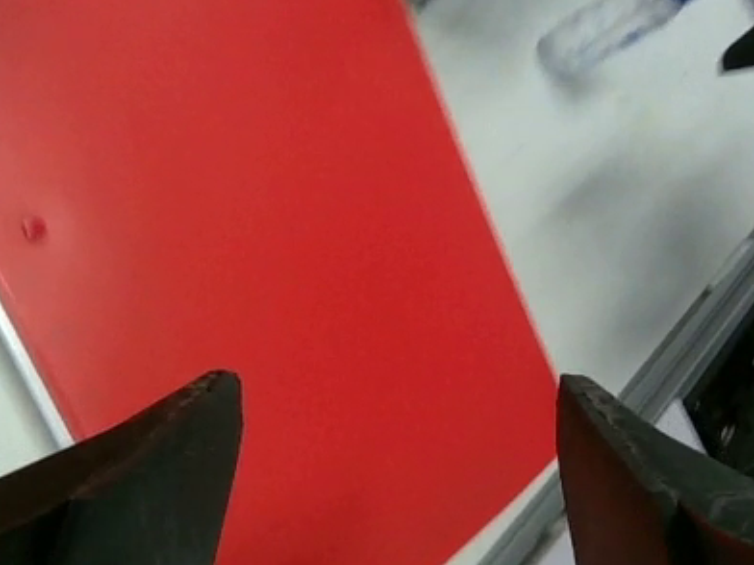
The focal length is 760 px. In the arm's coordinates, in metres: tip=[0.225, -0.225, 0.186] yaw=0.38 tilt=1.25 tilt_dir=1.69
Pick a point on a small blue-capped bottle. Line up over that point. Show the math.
Small blue-capped bottle: pixel (649, 0)
Going straight down, the gripper lands at: (135, 449)
Error right in the picture ~ 0.221 m
Error up in the picture ~ 0.247 m
Picture right, in the arm's axes = (cos(yaw), sin(yaw)) = (cos(0.38), sin(0.38)) = (0.929, 0.371)
Picture up, in the arm's axes = (-sin(yaw), cos(yaw)) = (-0.371, 0.929)
Move = error right * picture right + error up * picture up = 0.221 * (0.929, 0.371) + 0.247 * (-0.371, 0.929) = (0.114, 0.311) m
New position = tip + move = (0.225, -0.225) + (0.114, 0.311) = (0.339, 0.086) m
Length of the move = sqrt(0.114**2 + 0.311**2) = 0.331 m
Lined up to begin with (within 0.02 m)? 0.331 >= 0.02, so no
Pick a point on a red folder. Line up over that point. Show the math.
Red folder: pixel (174, 108)
Going straight down, the gripper lands at: (135, 449)
Error right in the picture ~ 0.000 m
Error up in the picture ~ 0.139 m
Picture right, in the arm's axes = (cos(yaw), sin(yaw)) = (cos(0.38), sin(0.38)) = (0.929, 0.371)
Picture up, in the arm's axes = (-sin(yaw), cos(yaw)) = (-0.371, 0.929)
Move = error right * picture right + error up * picture up = 0.000 * (0.929, 0.371) + 0.139 * (-0.371, 0.929) = (-0.052, 0.129) m
New position = tip + move = (0.225, -0.225) + (-0.052, 0.129) = (0.173, -0.096) m
Length of the move = sqrt((-0.052)**2 + 0.129**2) = 0.139 m
Lined up to begin with (within 0.02 m)? 0.139 >= 0.02, so no
